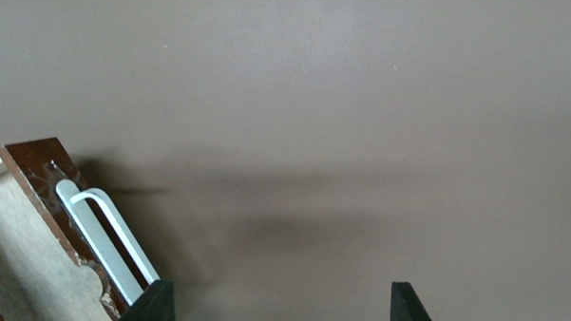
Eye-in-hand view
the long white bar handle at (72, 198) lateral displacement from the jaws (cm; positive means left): +24.5
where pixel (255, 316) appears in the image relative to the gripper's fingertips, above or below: below
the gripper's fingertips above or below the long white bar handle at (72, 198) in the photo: below
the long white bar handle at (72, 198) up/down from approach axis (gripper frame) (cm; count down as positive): +3.9
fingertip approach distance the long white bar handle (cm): 23.9
